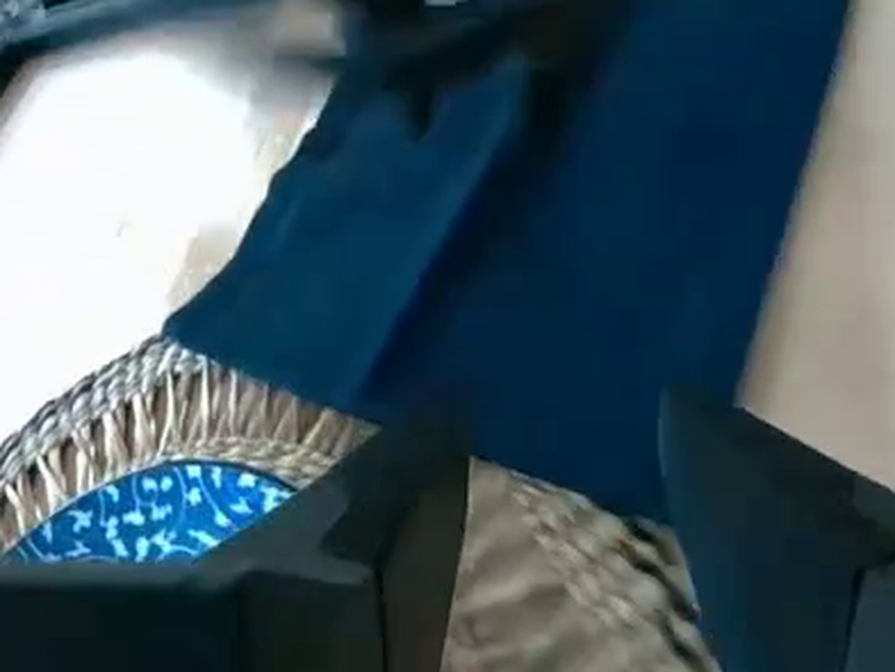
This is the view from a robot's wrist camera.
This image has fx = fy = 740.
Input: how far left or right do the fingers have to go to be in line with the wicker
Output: Right: 1.1 cm.
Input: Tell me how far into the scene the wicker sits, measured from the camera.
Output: 21.0 cm.
